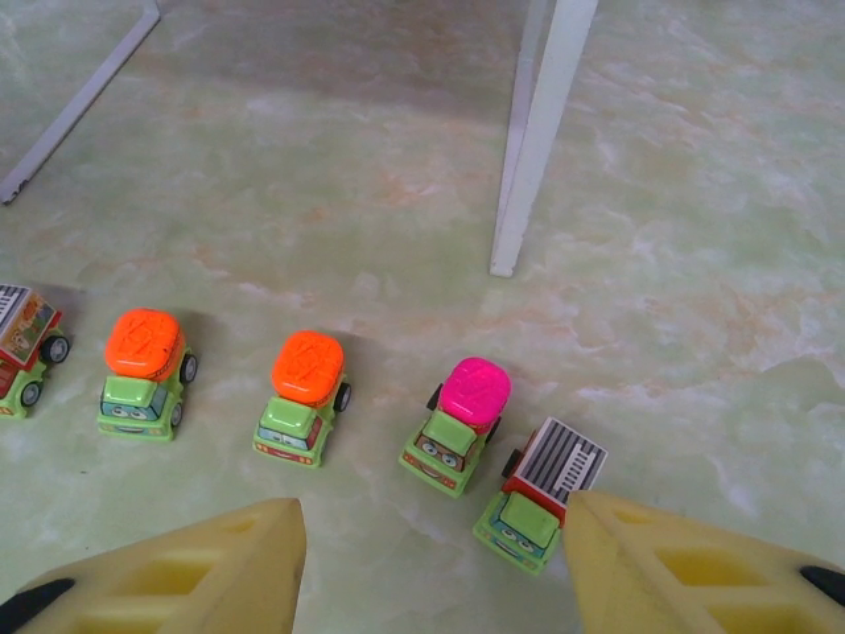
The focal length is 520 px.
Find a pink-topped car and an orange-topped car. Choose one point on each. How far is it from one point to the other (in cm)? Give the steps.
Pink-topped car: pixel (441, 455), depth ≈ 20.1 cm
Orange-topped car: pixel (309, 379), depth ≈ 20.4 cm
Gap across the image ≈ 6.0 cm
Depth gap = 20.4 - 20.1 = 0.3 cm
Distance = sqrt(gap across the image^2 + depth gap^2) = sqrt(6.0^2 + 0.3^2) = 6.0 cm
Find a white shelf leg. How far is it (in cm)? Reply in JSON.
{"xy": [535, 112], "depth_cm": 18.7}
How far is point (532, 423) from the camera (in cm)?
23.5
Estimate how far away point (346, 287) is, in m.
0.27
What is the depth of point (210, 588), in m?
0.06
